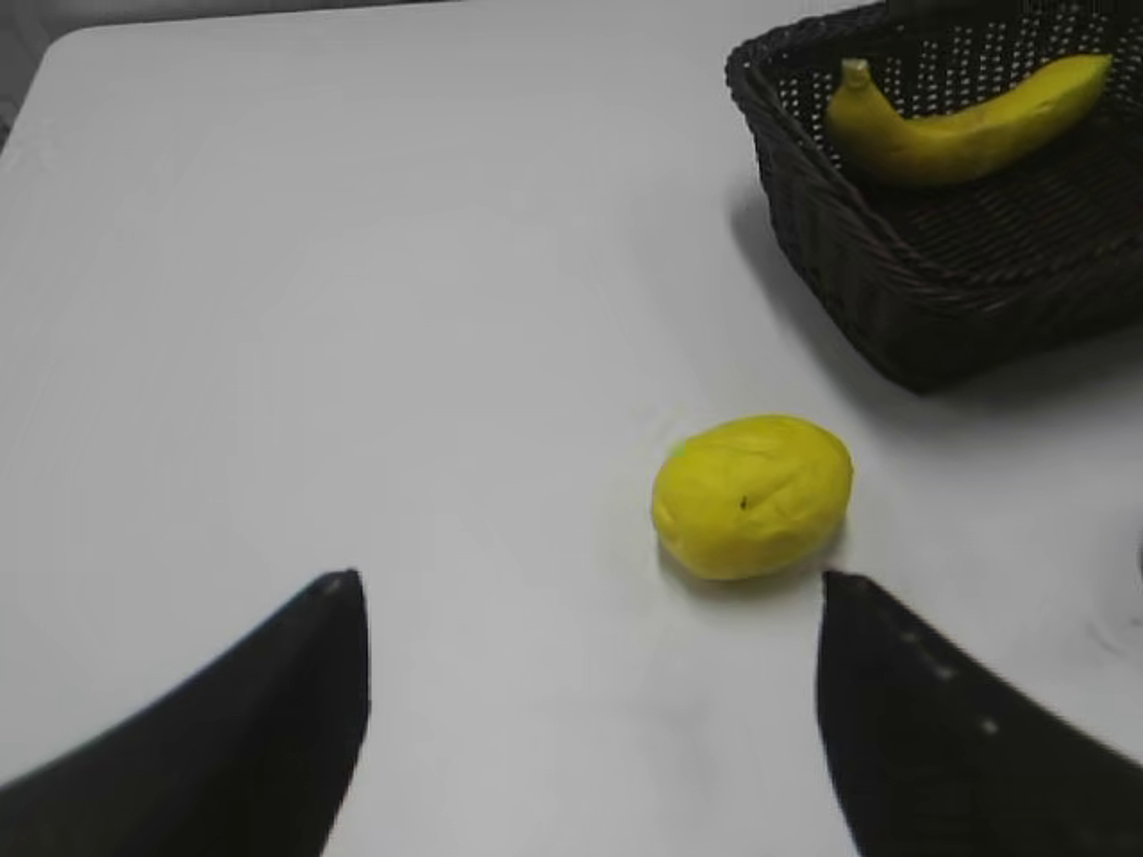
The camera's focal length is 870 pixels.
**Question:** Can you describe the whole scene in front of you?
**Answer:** I'm looking down at a pale, mostly empty tabletop, with a rounded yellow object that looks like a lemon lying right of centre. At the top right is a dark woven basket holding a banana. The two dark fingers of my gripper reach in from the bottom corners.

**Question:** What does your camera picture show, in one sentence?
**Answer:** It shows a yellow lemon-like object on a pale table near a dark woven basket with a banana inside, with my open gripper fingers in the foreground.

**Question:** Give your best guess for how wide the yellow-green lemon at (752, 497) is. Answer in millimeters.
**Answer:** 80 mm

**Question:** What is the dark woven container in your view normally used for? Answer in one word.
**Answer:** Storage

